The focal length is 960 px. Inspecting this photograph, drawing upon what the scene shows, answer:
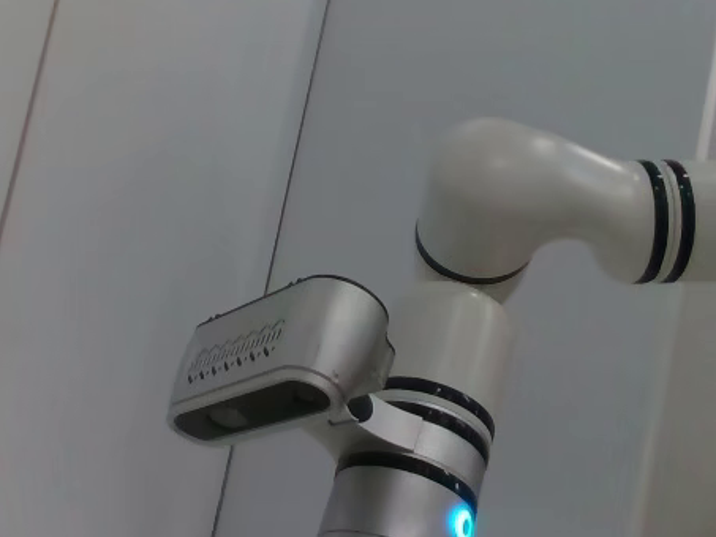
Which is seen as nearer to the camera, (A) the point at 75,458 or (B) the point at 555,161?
(B) the point at 555,161

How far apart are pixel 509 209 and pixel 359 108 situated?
1.602 feet

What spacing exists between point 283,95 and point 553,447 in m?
0.404

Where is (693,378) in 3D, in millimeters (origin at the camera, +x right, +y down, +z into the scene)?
(559, 186, 1667)

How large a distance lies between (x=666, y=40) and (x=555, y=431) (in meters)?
0.343

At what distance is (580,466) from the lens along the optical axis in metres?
0.794

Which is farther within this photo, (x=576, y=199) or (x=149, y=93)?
(x=149, y=93)

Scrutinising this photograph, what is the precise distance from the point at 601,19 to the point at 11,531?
639mm

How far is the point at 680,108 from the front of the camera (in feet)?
2.719

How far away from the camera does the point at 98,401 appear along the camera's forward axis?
0.713 meters

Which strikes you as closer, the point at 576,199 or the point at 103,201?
the point at 576,199

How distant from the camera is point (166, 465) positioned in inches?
31.89

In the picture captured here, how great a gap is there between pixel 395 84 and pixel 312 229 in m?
0.158

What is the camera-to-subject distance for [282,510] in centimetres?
87.2

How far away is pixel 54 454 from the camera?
67.3cm

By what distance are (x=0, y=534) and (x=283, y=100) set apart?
0.473 m

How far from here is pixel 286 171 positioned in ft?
3.073

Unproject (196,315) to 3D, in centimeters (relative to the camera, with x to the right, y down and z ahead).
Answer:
(-13.9, 4.0, 82.4)

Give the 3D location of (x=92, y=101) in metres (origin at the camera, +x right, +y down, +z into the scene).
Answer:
(-0.186, -0.117, 0.668)

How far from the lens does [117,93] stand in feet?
2.269

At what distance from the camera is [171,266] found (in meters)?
0.783
